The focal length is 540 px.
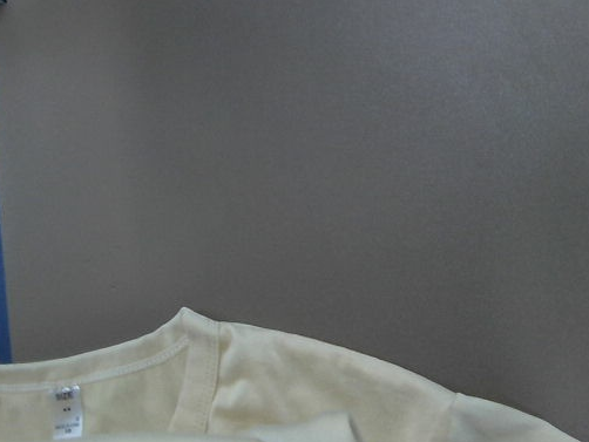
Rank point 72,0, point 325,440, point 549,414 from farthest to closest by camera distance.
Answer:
1. point 72,0
2. point 549,414
3. point 325,440

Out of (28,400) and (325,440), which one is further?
(28,400)

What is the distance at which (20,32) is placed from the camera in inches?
12.94

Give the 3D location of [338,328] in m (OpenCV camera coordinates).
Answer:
(0.021, 0.051, 0.258)

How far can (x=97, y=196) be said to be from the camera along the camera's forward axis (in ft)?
0.991

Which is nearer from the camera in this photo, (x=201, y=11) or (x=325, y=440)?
(x=325, y=440)

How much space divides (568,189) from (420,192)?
0.206 ft

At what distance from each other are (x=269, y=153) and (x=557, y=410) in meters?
0.174

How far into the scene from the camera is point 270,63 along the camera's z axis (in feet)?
0.926

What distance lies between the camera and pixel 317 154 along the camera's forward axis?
0.270m

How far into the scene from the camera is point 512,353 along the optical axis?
0.774 ft

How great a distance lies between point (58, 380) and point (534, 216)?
25.5 centimetres

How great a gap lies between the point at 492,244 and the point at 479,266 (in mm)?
11

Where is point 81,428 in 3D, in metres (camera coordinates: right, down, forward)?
(-0.111, 0.108, 0.285)

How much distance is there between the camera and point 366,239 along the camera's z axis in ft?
0.849

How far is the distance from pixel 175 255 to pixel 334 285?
0.284 feet

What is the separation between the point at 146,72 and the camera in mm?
302

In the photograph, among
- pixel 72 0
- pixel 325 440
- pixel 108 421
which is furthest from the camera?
pixel 72 0

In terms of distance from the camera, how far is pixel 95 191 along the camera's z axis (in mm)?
303

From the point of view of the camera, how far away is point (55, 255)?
1.001 ft

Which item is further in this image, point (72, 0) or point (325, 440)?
point (72, 0)

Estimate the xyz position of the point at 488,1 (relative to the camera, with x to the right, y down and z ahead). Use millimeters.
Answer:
(92, -104, 255)
